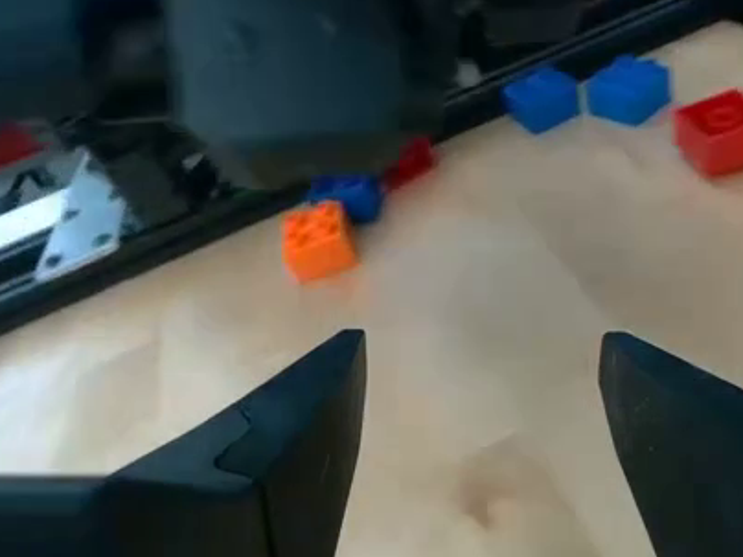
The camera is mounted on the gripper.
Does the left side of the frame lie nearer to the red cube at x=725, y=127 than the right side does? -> No
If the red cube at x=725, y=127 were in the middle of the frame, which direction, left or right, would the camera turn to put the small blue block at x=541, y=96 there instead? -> Left
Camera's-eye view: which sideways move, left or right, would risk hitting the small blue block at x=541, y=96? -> Right
